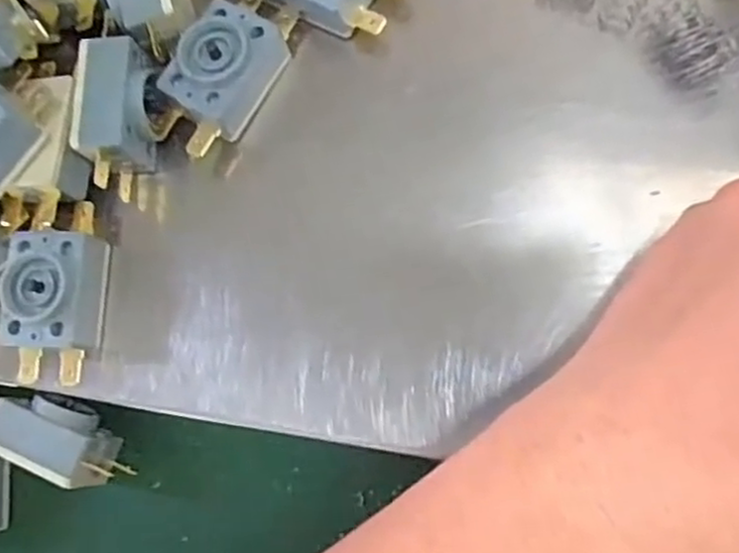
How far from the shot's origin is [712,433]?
145 mm

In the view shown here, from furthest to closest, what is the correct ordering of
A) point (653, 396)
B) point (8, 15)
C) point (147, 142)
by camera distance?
1. point (147, 142)
2. point (8, 15)
3. point (653, 396)

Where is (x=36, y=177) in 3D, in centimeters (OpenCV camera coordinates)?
(-10.6, -3.1, 22.7)

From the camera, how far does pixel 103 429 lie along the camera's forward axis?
9.77 inches

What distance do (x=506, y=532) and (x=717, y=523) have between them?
4.1cm

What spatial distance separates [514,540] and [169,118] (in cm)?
16.6

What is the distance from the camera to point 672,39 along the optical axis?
217mm

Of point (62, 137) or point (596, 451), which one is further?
point (62, 137)

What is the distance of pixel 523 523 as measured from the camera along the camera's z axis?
0.518ft

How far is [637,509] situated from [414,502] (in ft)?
0.179

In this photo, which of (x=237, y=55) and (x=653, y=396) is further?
(x=237, y=55)

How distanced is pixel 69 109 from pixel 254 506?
0.145 metres

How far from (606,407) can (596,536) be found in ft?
0.089

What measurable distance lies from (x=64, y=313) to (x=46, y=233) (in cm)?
2.7

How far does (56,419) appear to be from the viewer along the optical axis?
0.235 meters

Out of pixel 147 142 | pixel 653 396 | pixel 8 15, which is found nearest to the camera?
pixel 653 396

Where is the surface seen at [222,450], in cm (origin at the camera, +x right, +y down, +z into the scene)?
(-5.1, 6.1, 25.3)

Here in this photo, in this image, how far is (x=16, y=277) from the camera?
0.221 metres

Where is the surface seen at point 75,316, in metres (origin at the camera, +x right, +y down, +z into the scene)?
(-0.091, 0.012, 0.223)

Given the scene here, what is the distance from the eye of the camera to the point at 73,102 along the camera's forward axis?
22.5 centimetres

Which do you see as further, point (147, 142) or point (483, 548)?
point (147, 142)

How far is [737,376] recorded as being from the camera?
145mm

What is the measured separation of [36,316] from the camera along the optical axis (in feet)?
0.724
